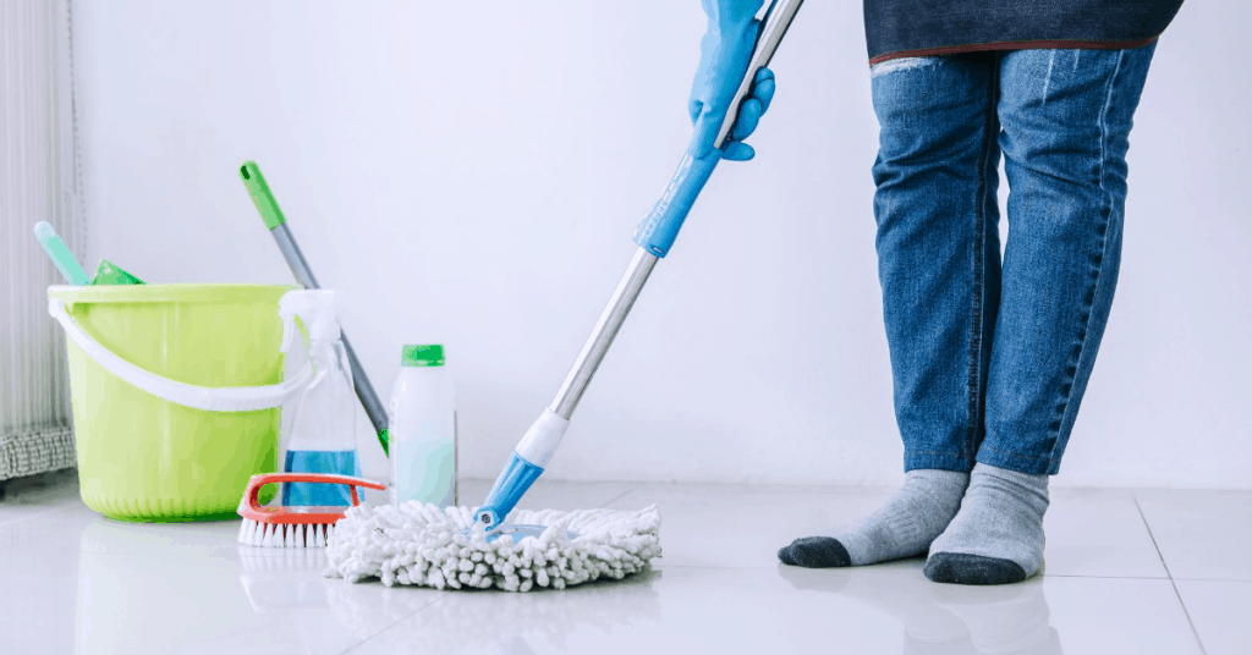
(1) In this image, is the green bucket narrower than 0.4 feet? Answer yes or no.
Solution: No
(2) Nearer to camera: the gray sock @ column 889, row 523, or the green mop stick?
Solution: The gray sock
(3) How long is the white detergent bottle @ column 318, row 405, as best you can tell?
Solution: 0.8 feet
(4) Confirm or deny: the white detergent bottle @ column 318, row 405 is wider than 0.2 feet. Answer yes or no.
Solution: Yes
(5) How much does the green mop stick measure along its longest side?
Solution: 1.3 feet
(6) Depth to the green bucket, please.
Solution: 6.5 feet
